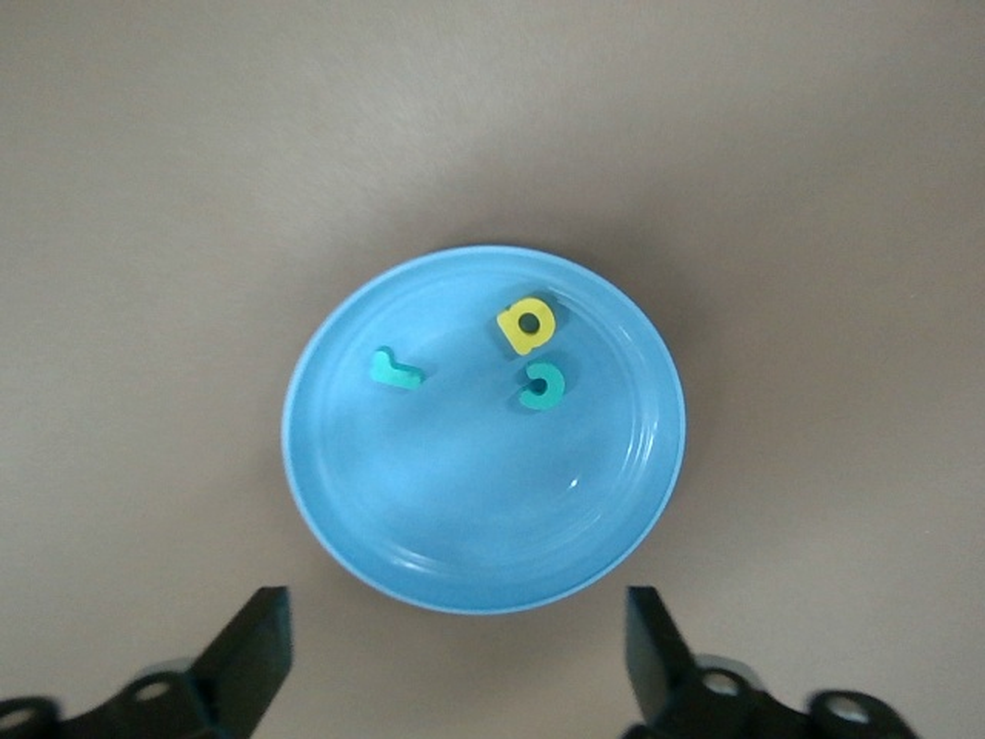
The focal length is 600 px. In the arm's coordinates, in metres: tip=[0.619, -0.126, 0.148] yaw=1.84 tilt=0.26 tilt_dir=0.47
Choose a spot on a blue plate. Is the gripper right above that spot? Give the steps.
Blue plate: pixel (467, 499)
Spot straight below the gripper: (460, 401)
Gap right in the picture: about 0.001 m
Gap up in the picture: about -0.055 m
Picture right, in the arm's axes = (cos(yaw), sin(yaw)) = (cos(1.84), sin(1.84)) = (-0.266, 0.964)
Picture up, in the arm's axes = (-sin(yaw), cos(yaw)) = (-0.964, -0.266)
Move = gap right * picture right + gap up * picture up = 0.001 * (-0.266, 0.964) + (-0.055) * (-0.964, -0.266) = (0.053, 0.016) m
Target = tip + move = (0.619, -0.126) + (0.053, 0.016) = (0.672, -0.110) m
Distance to move = sqrt(0.053^2 + 0.016^2) = 0.055 m
Lined up (within 0.02 m)? 0.055 >= 0.02, so no
